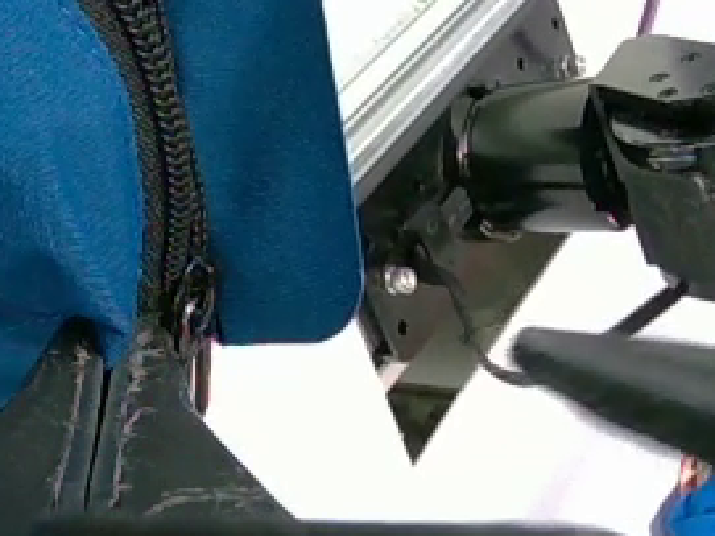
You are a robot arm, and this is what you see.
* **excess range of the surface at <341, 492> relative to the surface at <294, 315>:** 9.5 inches
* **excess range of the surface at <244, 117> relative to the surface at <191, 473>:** 2.4 inches
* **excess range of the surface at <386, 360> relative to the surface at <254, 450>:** 2.4 inches
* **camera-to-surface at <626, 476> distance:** 23.8 inches
